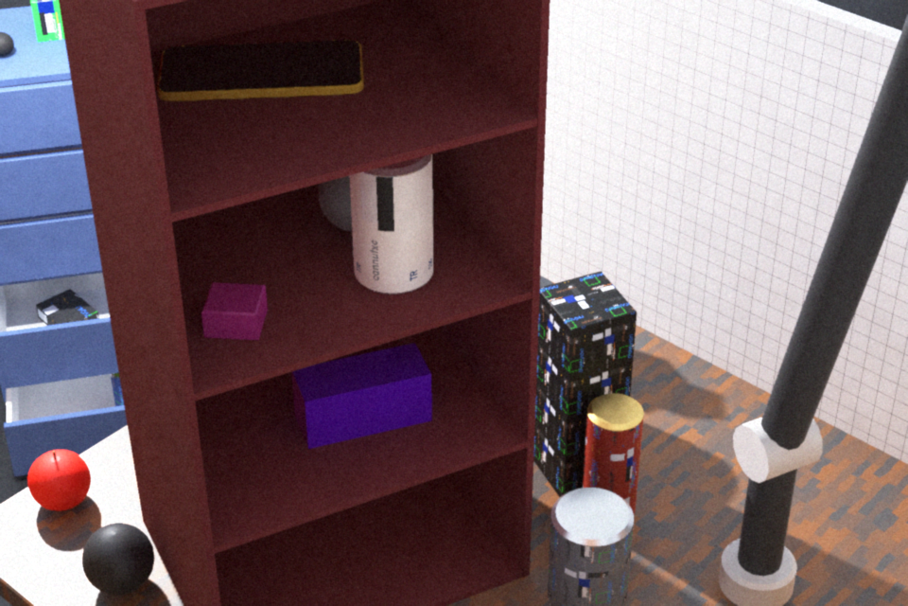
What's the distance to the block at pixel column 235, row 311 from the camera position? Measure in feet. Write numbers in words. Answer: Four feet
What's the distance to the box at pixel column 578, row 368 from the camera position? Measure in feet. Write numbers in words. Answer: Five feet
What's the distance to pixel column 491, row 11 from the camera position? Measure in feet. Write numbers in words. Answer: Four feet
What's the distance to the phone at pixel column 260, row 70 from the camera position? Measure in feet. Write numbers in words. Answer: Four feet
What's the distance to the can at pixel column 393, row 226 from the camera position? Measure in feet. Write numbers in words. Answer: Four feet
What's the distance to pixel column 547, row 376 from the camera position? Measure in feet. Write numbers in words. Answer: Five feet
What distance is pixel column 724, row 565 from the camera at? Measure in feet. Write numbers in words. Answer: Five feet
